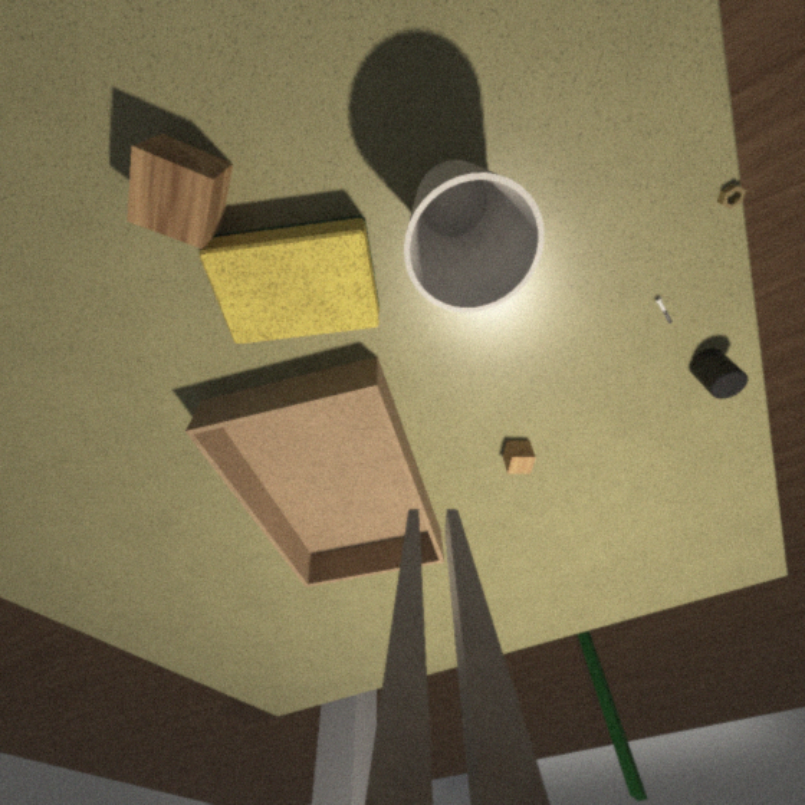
<question>Give me the fingertip distance to the nut.
(a) 142.8 cm
(b) 31.9 cm
(c) 302.2 cm
(d) 67.5 cm</question>
<answer>b</answer>
<question>side-to-side offset of the sponge at pixel (293, 279) from fingertips
(a) 7.9 cm left
(b) 7.9 cm right</question>
<answer>a</answer>
<question>Sideways adjustment for the cup?
(a) 4.0 cm left
(b) 4.0 cm right</question>
<answer>b</answer>
<question>gripper to the block at pixel (177, 190): go left or go right?
(a) right
(b) left</question>
<answer>b</answer>
